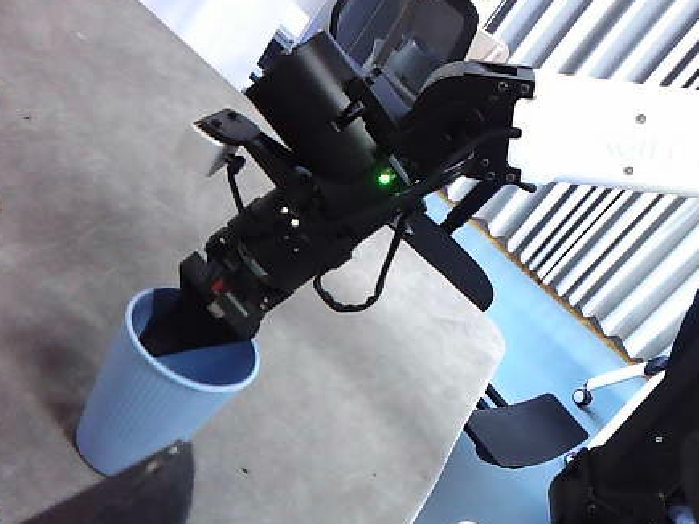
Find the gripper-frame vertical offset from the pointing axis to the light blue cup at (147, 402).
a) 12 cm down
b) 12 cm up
a
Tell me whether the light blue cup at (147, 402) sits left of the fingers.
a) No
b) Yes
b
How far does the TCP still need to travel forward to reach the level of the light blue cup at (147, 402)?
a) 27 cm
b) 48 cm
a
